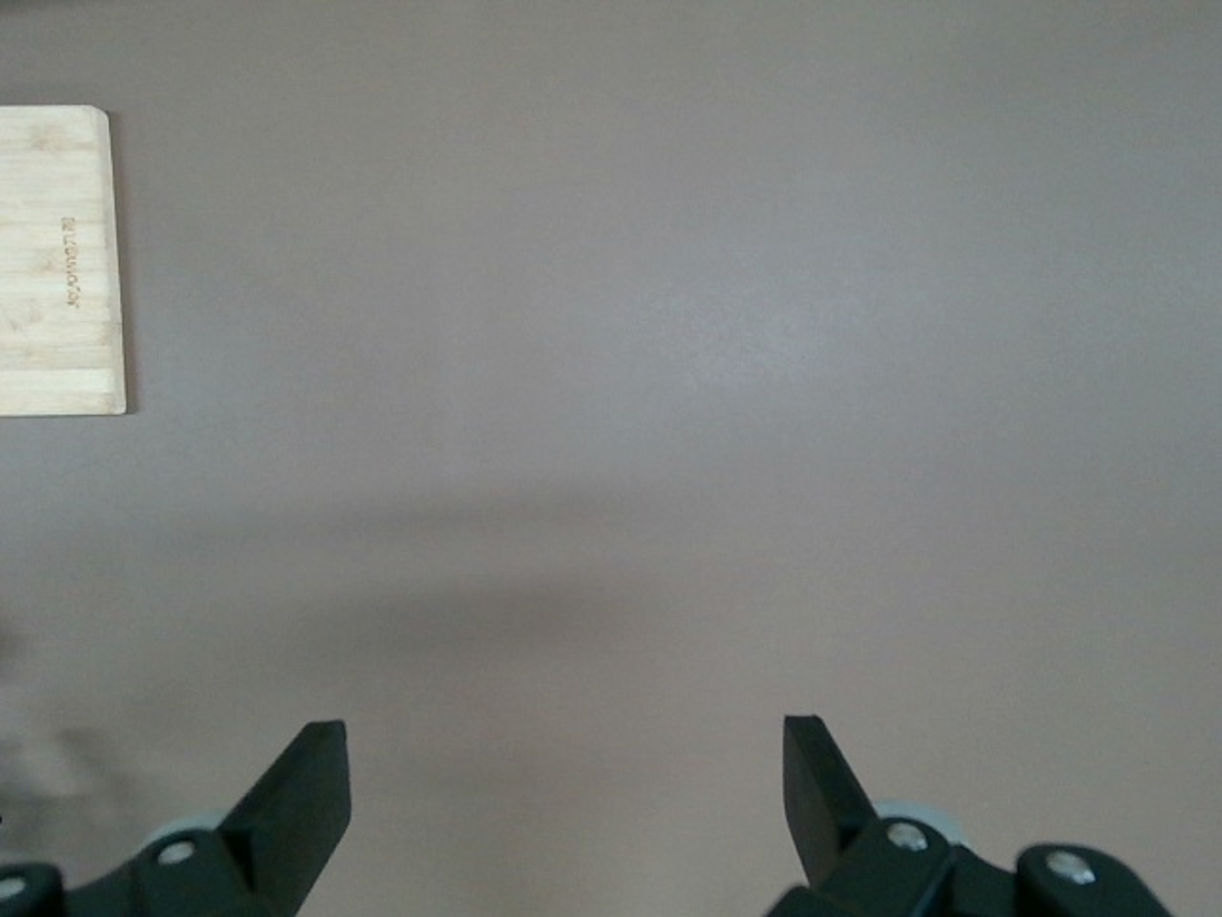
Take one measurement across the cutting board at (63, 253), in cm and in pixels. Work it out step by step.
True span ≈ 23.7 cm
Edge pixels: (63, 107), (63, 413)
Span in the image = 413 - 107 = 306 px
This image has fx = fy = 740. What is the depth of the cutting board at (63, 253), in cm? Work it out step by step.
Distance from the camera = focal length × true span / span in the image = 740 × 23.7 / 306 = 57.3 cm
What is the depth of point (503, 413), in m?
0.593
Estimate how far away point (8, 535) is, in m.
0.608
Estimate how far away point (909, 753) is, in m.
0.608
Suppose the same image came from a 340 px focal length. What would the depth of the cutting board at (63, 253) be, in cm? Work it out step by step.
Distance from the camera = focal length × true span / span in the image = 340 × 23.7 / 306 = 26.3 cm
